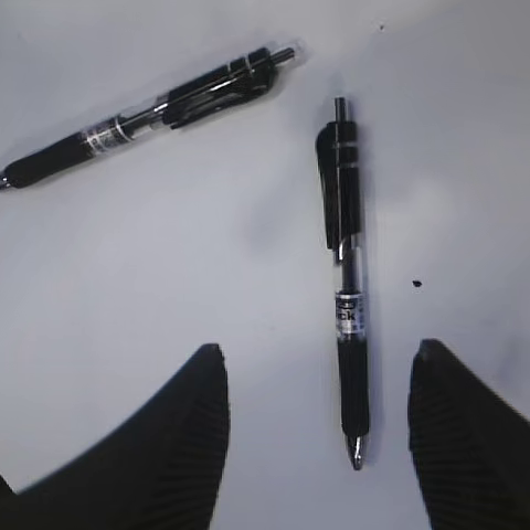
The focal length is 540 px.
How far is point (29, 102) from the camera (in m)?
0.234
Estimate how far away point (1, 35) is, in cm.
23.3
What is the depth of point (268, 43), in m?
0.212
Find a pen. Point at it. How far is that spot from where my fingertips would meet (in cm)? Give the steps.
Where the fingertips would meet: at (314, 357), depth ≈ 12.1 cm
Pen: at (235, 83), depth ≈ 20.7 cm
Forward = object depth − fingertip depth = 20.7 − 12.1 = 8.6 cm
Right of the fingertips ≈ -3.1 cm
Down from the fingertips ≈ -8.7 cm
Total distance = √(forward² + right² + down²) = √(8.6² + (-3.1)² + (-8.7)²) = 12.6 cm
